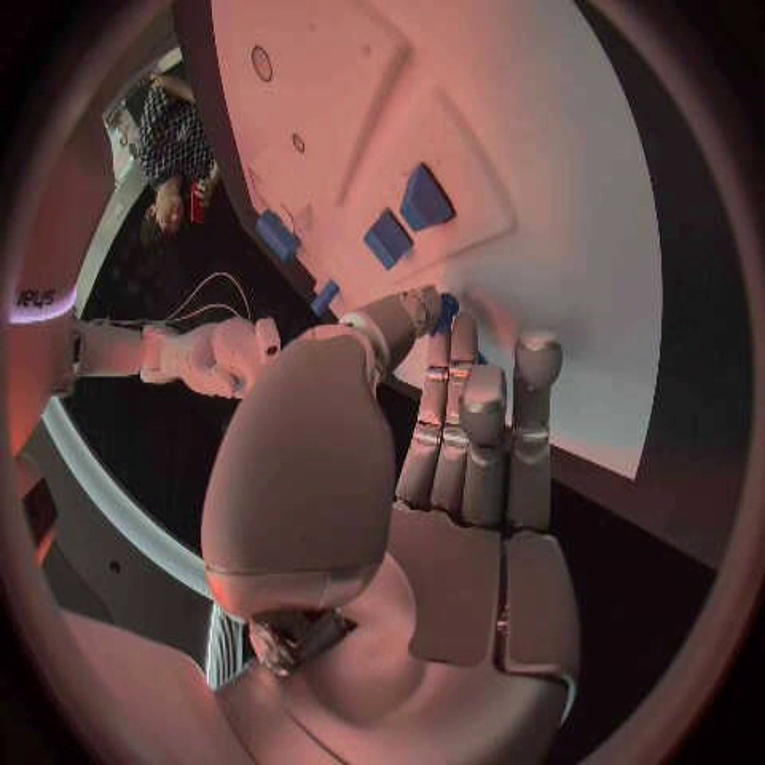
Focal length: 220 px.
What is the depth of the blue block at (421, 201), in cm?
8.2
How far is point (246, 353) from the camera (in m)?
0.289
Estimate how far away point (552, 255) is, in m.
0.068
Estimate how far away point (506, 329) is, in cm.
12.2
